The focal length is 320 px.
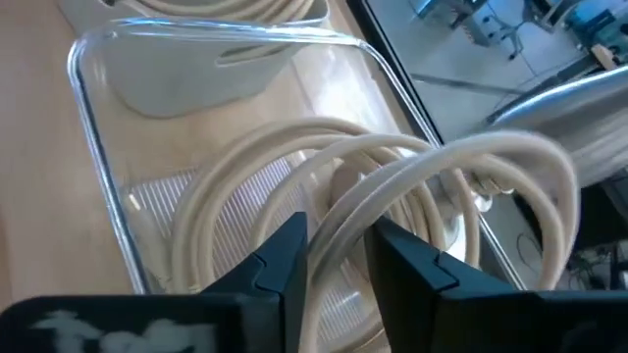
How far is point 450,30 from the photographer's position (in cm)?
320.8

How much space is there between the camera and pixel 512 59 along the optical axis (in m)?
3.767

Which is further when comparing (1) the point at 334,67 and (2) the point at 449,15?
(2) the point at 449,15

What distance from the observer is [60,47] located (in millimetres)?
191

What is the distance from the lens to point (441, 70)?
8.879 ft

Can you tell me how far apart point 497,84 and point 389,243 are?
373.7cm

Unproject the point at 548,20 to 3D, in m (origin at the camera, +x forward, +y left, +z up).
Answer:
(3.499, -2.613, 1.720)

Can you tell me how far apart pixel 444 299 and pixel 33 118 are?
210mm

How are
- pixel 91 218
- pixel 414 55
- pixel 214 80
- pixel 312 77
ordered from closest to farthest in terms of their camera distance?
pixel 91 218
pixel 214 80
pixel 312 77
pixel 414 55

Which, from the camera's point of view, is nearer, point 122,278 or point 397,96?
point 122,278

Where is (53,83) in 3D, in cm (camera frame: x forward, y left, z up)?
(18.0, 14.7, 5.2)

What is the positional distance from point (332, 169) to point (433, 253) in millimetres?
182

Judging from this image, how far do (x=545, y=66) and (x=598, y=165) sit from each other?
14.554ft

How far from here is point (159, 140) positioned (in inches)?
7.80

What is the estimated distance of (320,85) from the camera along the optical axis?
306 mm

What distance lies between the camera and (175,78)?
17.3 centimetres

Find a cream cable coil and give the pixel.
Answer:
(392, 167)

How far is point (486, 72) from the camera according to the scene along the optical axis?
320.1 cm
